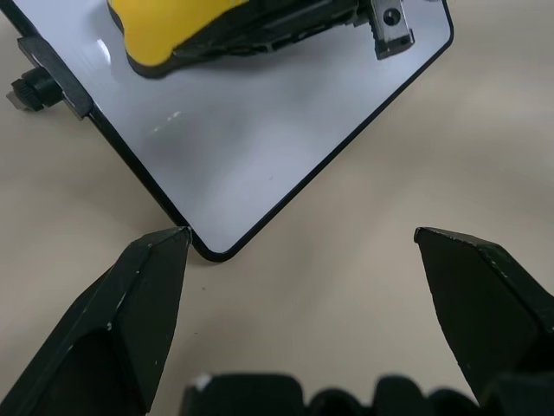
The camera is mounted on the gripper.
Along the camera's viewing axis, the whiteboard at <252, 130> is 177 mm out.
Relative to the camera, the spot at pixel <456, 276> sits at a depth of 83 mm.
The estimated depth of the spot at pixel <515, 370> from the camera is 64 mm.
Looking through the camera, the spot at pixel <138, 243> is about 77 mm away.
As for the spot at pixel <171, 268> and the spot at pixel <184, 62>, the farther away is the spot at pixel <184, 62>.
